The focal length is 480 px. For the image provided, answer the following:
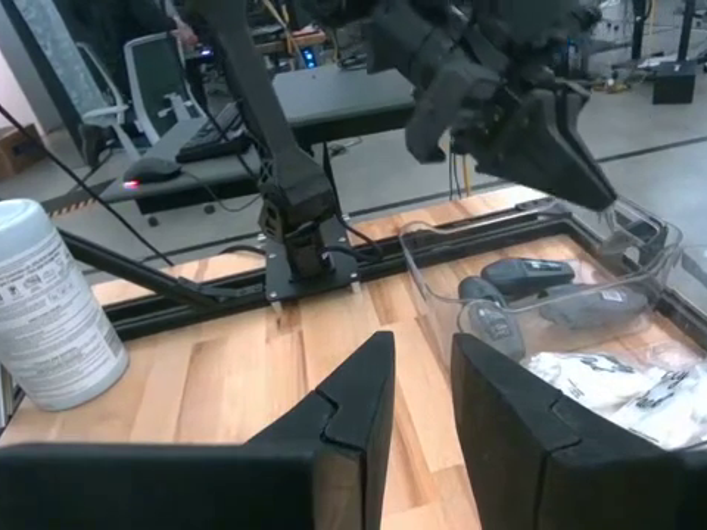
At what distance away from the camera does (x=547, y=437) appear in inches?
2.34

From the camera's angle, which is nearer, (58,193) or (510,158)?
(510,158)

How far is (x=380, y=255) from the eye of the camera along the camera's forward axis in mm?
677

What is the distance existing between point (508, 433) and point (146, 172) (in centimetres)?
104.9

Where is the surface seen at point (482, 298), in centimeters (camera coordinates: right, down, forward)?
(14.2, 3.6, 51.3)

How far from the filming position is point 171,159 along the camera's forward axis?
40.10 inches

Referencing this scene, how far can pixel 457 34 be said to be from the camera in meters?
0.301

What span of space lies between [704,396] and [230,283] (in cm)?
56.0

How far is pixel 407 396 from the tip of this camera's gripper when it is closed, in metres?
0.376

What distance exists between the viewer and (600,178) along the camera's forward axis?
274 mm

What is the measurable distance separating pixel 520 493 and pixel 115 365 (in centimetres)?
59.2

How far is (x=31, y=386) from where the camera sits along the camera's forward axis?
0.529 m

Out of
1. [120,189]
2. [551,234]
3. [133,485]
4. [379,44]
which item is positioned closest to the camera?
[133,485]

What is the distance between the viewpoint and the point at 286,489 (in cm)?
3.4

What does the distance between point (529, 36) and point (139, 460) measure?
0.312 meters

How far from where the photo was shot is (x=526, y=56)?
0.950ft

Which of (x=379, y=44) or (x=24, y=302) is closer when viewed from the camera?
(x=379, y=44)

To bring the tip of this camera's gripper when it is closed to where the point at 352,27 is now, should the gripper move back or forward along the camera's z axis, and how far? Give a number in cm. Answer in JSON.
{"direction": "forward", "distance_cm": 25.0}

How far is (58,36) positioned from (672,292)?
17.069 feet

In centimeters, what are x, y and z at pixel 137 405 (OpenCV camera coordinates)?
(-23.3, 15.3, 53.3)

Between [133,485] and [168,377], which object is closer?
[133,485]

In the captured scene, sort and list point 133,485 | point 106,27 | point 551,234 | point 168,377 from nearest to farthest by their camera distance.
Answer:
point 133,485 < point 168,377 < point 551,234 < point 106,27

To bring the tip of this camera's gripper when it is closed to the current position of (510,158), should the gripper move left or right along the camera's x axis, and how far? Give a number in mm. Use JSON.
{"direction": "right", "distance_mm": 79}

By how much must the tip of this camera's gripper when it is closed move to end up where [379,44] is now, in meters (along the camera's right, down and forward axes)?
(0.001, -0.178, 0.236)

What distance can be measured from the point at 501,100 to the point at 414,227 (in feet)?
1.545

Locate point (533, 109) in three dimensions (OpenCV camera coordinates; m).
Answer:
(0.105, -0.090, 0.270)

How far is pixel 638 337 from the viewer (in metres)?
0.470
